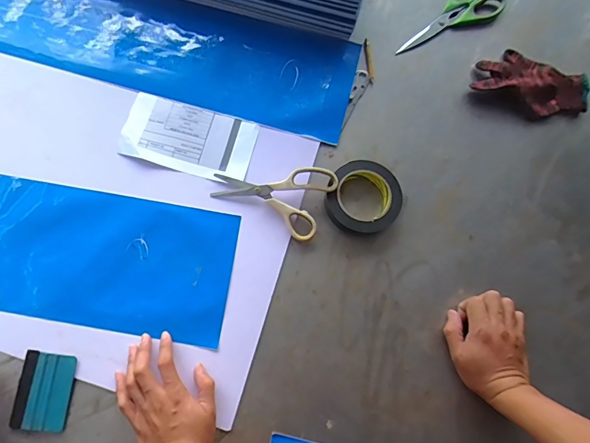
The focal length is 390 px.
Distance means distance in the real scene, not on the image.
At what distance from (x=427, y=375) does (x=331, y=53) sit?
53.8 cm

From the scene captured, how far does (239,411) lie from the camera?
0.523m

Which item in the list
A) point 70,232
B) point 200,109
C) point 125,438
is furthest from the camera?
point 200,109

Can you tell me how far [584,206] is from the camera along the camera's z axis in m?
0.665

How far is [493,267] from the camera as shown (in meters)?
0.615

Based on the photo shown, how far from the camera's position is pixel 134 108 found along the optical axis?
24.01 inches

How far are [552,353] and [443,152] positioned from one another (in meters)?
0.335

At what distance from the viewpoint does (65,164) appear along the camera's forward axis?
57.8 centimetres

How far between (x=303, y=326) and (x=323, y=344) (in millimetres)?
38

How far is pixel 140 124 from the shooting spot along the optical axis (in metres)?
0.605

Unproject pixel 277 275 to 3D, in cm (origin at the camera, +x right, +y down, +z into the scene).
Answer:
(-2.7, 8.0, 57.3)

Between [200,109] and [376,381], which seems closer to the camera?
[376,381]

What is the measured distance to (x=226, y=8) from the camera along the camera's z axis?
68.2cm

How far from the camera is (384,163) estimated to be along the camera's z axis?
641mm

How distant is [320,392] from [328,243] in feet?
0.692

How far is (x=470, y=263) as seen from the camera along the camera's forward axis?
613 mm

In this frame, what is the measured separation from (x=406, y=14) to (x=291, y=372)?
632 mm

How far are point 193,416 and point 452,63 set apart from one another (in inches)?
26.60

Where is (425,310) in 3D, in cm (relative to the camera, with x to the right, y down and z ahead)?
(19.0, 13.2, 59.6)

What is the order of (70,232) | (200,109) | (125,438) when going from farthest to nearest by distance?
1. (200,109)
2. (70,232)
3. (125,438)

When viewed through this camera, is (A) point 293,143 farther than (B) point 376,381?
Yes

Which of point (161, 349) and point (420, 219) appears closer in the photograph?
point (161, 349)

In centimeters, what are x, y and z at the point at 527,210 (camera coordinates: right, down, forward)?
(36.5, -1.7, 65.4)
